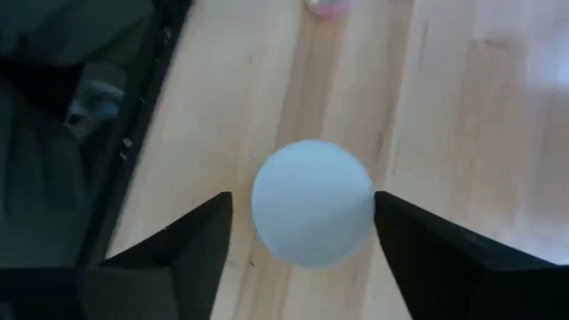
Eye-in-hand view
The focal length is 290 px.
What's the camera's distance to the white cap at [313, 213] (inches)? That's 3.9 inches.
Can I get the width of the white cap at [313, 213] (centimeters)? 4.3 centimeters, roughly.
